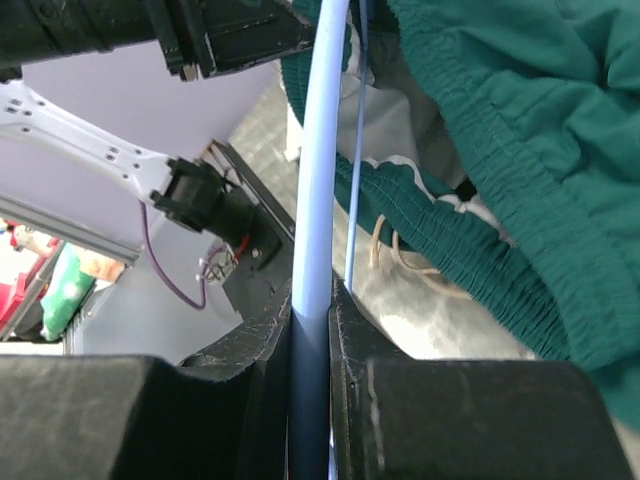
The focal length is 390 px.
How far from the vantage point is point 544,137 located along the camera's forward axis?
10.16 inches

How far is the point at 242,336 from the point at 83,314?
1.008m

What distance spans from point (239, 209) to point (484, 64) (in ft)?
1.302

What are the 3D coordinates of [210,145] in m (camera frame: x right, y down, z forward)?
(-0.245, -0.193, 0.816)

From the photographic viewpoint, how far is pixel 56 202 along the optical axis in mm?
714

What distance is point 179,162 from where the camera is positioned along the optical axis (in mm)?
497

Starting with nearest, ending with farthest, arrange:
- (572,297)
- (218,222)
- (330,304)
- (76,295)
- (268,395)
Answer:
(268,395) < (330,304) < (572,297) < (218,222) < (76,295)

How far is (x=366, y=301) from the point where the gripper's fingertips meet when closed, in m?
0.274

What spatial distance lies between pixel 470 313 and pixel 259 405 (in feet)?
1.008

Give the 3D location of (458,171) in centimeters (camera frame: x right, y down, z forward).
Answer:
(11.4, -5.8, 34.4)

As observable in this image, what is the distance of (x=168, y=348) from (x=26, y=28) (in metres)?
0.507

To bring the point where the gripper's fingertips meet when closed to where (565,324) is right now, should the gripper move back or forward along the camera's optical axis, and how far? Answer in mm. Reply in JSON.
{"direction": "forward", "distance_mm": 84}

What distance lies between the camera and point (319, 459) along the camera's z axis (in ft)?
0.313

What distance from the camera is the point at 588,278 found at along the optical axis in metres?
0.228

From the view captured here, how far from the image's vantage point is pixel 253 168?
68.4 cm

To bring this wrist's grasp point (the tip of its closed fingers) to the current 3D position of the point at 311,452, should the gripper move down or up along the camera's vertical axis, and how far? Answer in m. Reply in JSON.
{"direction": "down", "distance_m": 0.034}

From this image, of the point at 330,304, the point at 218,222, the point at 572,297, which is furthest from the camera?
the point at 218,222

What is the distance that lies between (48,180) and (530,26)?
0.764m

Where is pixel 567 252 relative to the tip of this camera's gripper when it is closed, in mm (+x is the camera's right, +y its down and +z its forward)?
(152, -10, 89)

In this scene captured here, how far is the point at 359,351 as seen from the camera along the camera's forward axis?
79mm

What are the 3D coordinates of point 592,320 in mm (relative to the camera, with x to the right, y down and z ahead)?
(152, 47, 223)

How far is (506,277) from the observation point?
28.1 centimetres

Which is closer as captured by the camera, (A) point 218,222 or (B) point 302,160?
(B) point 302,160

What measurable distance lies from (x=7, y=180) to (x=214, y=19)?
63.6cm

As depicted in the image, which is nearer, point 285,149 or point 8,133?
point 8,133

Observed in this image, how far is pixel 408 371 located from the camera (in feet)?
0.107

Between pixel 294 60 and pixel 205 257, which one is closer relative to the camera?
pixel 294 60
